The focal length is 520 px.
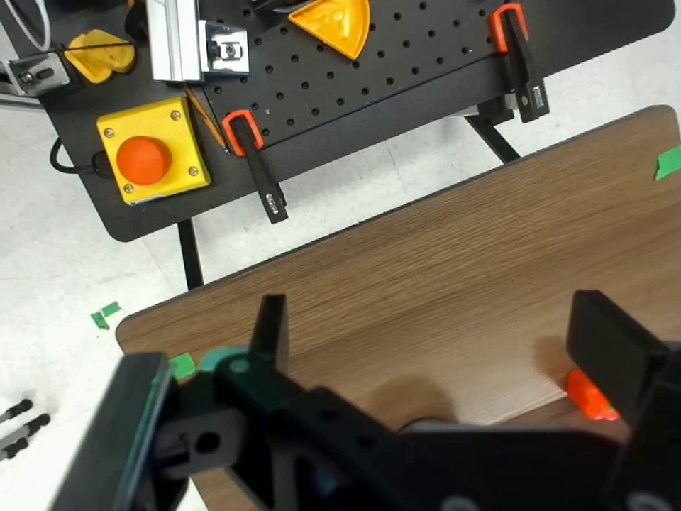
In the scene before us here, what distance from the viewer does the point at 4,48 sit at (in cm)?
102.8

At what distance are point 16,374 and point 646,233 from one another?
1315 millimetres

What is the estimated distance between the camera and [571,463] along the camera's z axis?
0.289 ft

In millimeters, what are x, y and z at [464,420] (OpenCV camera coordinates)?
(148, 196, 619)

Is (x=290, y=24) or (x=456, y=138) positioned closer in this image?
(x=290, y=24)

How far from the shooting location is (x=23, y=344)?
1209 millimetres

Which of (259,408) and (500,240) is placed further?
(500,240)

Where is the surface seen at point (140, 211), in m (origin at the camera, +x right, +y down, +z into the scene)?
(-0.192, -0.042, 0.501)

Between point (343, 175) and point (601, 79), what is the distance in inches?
24.96

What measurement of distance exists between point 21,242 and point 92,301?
0.195 meters

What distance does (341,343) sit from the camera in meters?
0.574

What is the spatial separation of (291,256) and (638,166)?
0.390 m

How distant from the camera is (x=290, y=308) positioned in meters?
0.558

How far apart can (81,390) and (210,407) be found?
132.3 centimetres

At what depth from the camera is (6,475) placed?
129.0 cm

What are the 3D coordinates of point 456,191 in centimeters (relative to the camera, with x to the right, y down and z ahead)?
(12.3, -6.8, 55.3)

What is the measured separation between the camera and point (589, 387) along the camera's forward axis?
58.5cm

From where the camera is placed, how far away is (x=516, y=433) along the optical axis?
9.7cm

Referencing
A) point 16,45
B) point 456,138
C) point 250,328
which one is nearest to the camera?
point 16,45

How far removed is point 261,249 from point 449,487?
114.0 centimetres

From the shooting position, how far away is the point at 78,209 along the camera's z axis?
1.144 metres

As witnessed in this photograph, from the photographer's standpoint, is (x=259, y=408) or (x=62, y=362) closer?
(x=259, y=408)

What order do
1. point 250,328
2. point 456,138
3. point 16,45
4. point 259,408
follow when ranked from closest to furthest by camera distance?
point 259,408 → point 16,45 → point 250,328 → point 456,138
